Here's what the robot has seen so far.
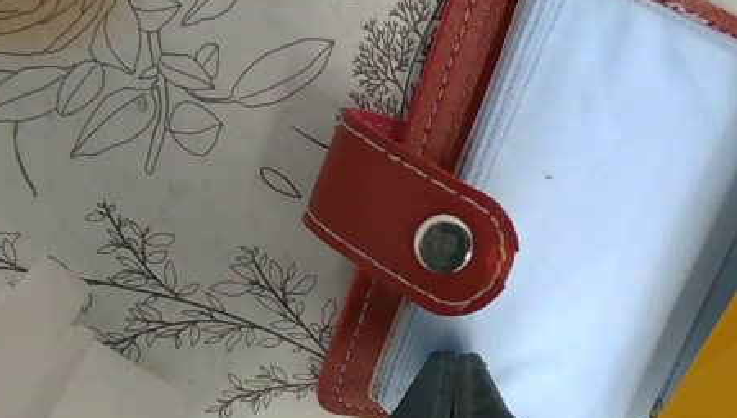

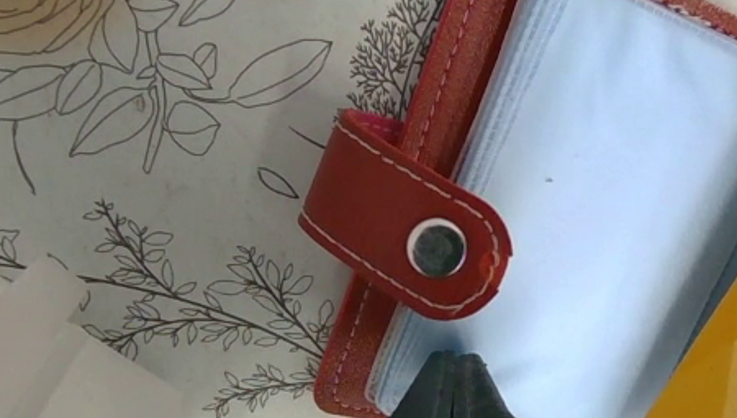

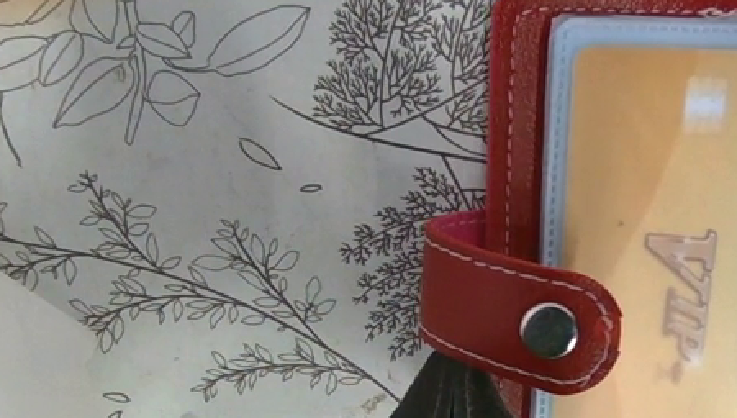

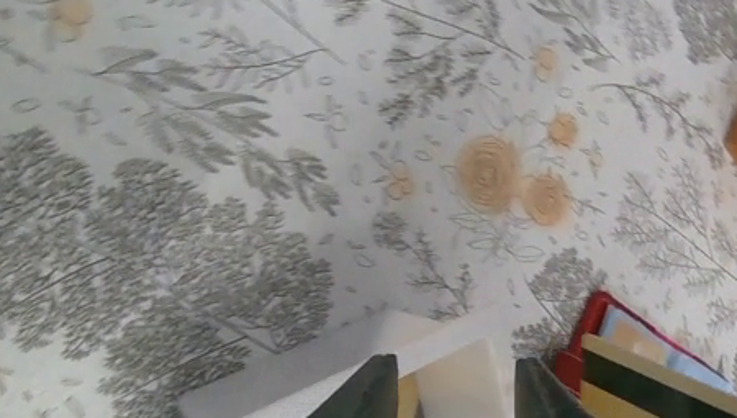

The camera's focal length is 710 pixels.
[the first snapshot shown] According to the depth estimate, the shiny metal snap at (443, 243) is 11.5 centimetres from the camera.
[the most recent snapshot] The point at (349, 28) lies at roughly 31.8 centimetres from the camera.
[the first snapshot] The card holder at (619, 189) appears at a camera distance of 13.7 centimetres.
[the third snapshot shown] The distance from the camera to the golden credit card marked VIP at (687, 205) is 12.9 centimetres.
